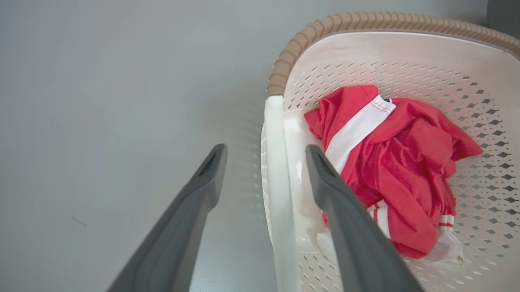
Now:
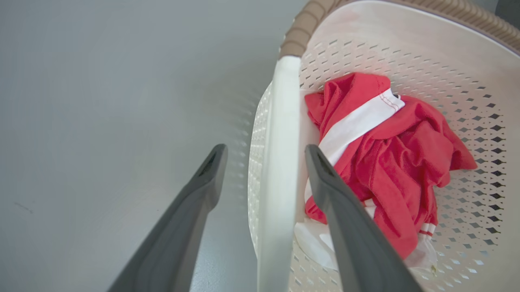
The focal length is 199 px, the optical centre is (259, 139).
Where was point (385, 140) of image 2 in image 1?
[383, 143]
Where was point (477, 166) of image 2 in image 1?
[483, 151]
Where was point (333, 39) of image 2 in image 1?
[314, 65]
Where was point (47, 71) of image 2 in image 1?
[81, 130]
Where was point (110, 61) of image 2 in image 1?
[132, 114]
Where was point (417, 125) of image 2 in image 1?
[412, 122]
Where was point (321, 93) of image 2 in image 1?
[318, 109]
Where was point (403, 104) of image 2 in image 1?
[394, 106]
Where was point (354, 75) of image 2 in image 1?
[342, 90]
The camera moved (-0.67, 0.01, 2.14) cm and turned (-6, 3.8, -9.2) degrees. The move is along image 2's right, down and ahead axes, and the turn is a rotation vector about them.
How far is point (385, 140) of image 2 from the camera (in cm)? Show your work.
In image 1: (383, 143)
Lens distortion: small
Corrected for the turn = (383, 143) rotated by (6, -3.8, 9.2) degrees = (365, 140)
Parallax in x = 365 - 385 = -20 px
Pixels from centre = 365 - 259 = 106 px
Depth = (focal length · move right - pixels from centre · move ahead) / parallax = (199 · (-0.67) - 106 · 2.14) / (-20) = (-133.33 - 226.84) / (-20) = -360.17 / (-20) = 18.0 cm
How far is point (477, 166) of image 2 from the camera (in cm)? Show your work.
In image 1: (483, 151)
Lens distortion: too large to triangulate
Depth ≈ 19.6 cm
